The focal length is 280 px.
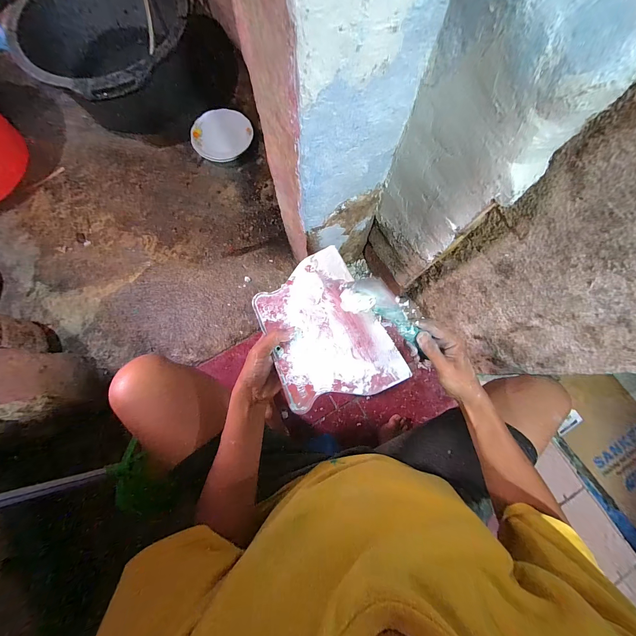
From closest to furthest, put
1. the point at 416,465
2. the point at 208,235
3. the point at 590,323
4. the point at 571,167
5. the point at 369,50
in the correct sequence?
1. the point at 369,50
2. the point at 571,167
3. the point at 590,323
4. the point at 416,465
5. the point at 208,235

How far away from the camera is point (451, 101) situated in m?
0.335

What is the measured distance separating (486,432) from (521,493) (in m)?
0.082

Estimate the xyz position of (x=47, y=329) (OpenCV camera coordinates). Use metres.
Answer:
(-0.780, 0.032, 0.813)

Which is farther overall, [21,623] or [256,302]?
[21,623]

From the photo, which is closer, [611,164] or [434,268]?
[611,164]

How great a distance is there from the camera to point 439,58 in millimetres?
320

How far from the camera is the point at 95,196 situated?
3.067 feet

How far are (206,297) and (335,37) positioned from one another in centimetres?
70.1

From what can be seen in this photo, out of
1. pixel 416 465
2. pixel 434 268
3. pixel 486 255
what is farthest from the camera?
pixel 434 268

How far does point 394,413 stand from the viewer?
761 millimetres

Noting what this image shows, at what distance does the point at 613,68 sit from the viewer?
227 mm

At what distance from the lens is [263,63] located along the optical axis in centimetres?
31.7

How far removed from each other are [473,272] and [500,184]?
0.724 feet

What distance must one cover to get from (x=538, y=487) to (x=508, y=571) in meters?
0.181

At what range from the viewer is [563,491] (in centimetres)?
75.2

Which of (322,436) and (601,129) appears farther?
(322,436)

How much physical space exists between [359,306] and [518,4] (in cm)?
29.0

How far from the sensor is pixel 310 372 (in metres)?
0.345

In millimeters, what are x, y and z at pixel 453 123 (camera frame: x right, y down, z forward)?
(167, -240, 347)

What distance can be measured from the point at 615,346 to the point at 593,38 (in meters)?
0.344

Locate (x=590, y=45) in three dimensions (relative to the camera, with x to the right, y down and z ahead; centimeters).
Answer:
(22.0, -22.0, 22.8)

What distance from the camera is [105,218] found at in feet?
3.015
